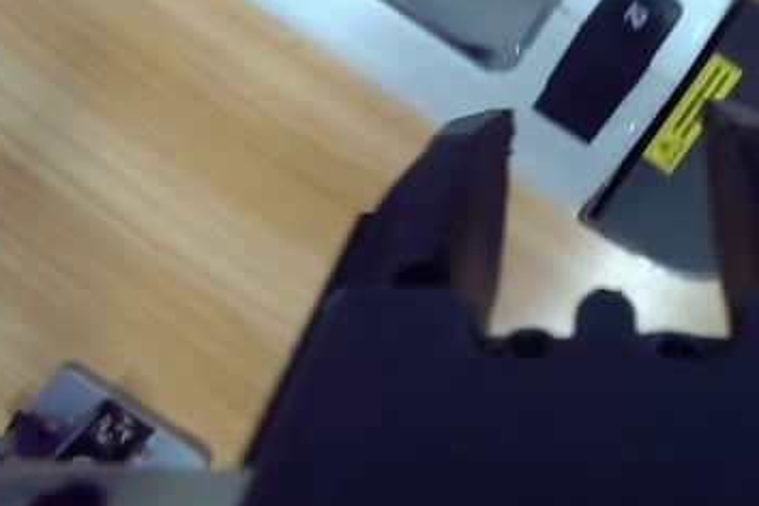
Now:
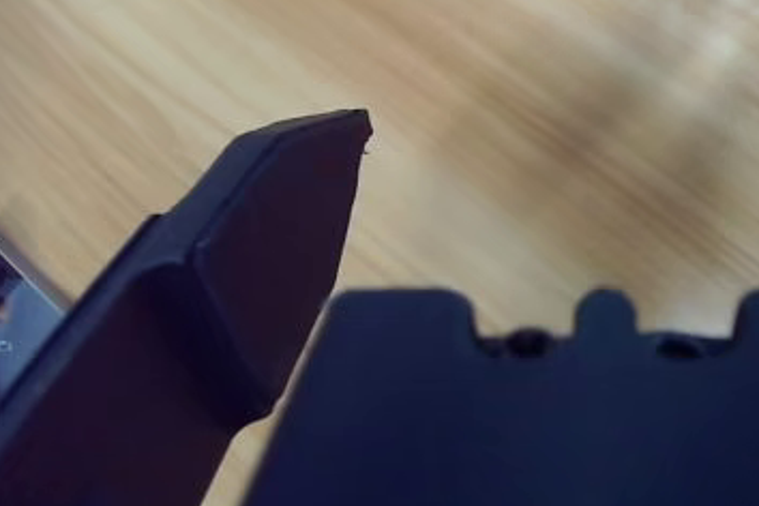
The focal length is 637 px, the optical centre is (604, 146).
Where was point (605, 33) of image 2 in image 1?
[548, 243]
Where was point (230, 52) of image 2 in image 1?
[274, 261]
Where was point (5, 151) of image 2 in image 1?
[112, 336]
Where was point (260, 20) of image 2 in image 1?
[293, 236]
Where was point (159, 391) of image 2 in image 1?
on the gripper
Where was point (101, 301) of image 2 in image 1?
on the gripper
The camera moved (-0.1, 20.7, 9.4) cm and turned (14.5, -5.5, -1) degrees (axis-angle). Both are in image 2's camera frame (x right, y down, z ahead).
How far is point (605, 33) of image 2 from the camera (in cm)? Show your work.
Same point in image 1: (548, 243)
Lens distortion: small
With the camera's turn undone = (548, 243) rotated by (-14.5, 5.5, 1) degrees = (604, 417)
Parallax in y = 417 - 33 = 384 px
Pixels from centre = 417 - 146 = 271 px
Depth = (focal length * move down - pixels from centre * move ahead) / parallax = (637 * 20.7 - 271 * 9.4) / 384 = (13185.9 - 2547.4) / 384 = 10638.5 / 384 = 27.7 cm
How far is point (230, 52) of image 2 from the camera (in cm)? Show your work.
Same point in image 1: (274, 261)
Lens distortion: small
With the camera's turn undone = (274, 261) rotated by (-14.5, 5.5, 1) degrees = (322, 424)
Parallax in y = 424 - 52 = 372 px
Pixels from centre = 424 - 146 = 278 px
Depth = (focal length * move down - pixels from centre * move ahead) / parallax = (637 * 20.7 - 278 * 9.4) / 372 = (13185.9 - 2613.2) / 372 = 10572.7 / 372 = 28.4 cm
